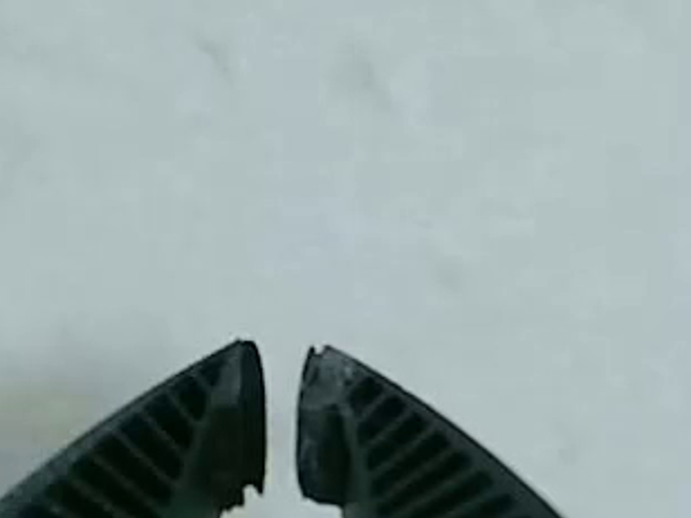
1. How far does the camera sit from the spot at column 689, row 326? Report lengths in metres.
approx. 0.169 m
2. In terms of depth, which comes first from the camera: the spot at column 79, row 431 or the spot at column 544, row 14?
the spot at column 79, row 431
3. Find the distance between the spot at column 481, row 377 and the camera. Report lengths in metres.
approx. 0.159 m
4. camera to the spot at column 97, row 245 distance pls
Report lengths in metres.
approx. 0.147 m
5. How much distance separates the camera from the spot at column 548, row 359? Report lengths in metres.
approx. 0.162 m
